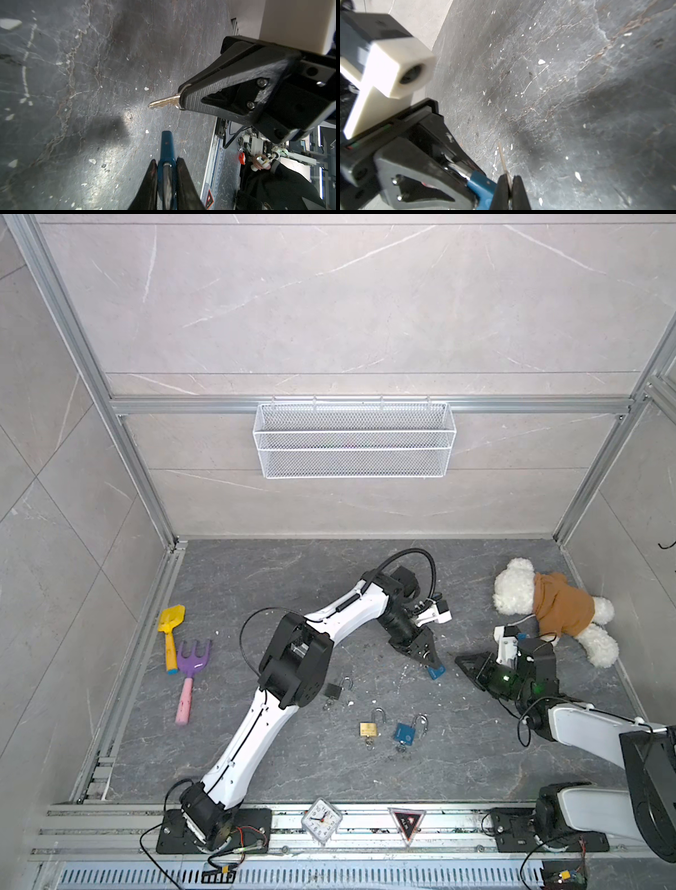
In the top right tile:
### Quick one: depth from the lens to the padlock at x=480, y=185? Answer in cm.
12.4

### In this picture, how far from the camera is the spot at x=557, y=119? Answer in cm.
14.0

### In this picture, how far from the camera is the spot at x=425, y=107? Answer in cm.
16.7

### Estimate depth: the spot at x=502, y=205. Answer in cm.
6.9

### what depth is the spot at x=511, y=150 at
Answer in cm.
19.0

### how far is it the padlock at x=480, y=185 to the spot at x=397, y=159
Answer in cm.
6.3

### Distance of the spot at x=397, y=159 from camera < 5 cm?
No

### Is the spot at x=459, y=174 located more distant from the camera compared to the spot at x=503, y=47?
No

